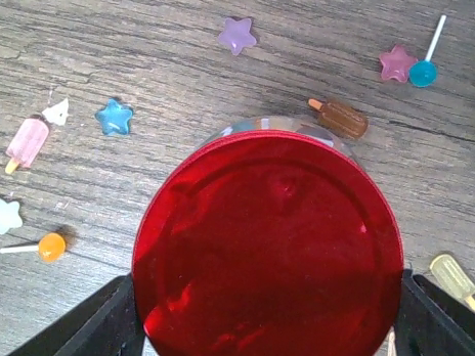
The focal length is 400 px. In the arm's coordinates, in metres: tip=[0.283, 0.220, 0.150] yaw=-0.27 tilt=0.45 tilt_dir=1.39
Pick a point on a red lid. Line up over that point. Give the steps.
Red lid: at (267, 260)
Where the gripper would land: (268, 299)
Error right in the image: about 0.000 m
Error up in the image: about 0.011 m
Image right, in the arm's axes = (cos(yaw), sin(yaw)) = (cos(-0.27), sin(-0.27)) = (0.964, -0.267)
Image up, in the arm's axes = (-sin(yaw), cos(yaw)) = (0.267, 0.964)
Move = error right * image right + error up * image up = 0.000 * (0.964, -0.267) + 0.011 * (0.267, 0.964) = (0.003, 0.011) m
Goal = tip + move = (0.283, 0.220) + (0.003, 0.011) = (0.286, 0.231) m
Length of the move = sqrt(0.003^2 + 0.011^2) = 0.011 m
Lined up already (within 0.02 m)? 0.011 < 0.02, so yes
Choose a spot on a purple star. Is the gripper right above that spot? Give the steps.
Purple star: at (235, 37)
Where the gripper would land: (268, 299)
Error right in the image: about -0.023 m
Error up in the image: about 0.103 m
Image right, in the arm's axes = (cos(yaw), sin(yaw)) = (cos(-0.27), sin(-0.27)) = (0.964, -0.267)
Image up, in the arm's axes = (-sin(yaw), cos(yaw)) = (0.267, 0.964)
Move = error right * image right + error up * image up = -0.023 * (0.964, -0.267) + 0.103 * (0.267, 0.964) = (0.005, 0.105) m
Goal = tip + move = (0.283, 0.220) + (0.005, 0.105) = (0.288, 0.325) m
Length of the move = sqrt(0.005^2 + 0.105^2) = 0.105 m
Lined up (within 0.02 m)? 0.105 >= 0.02, so no
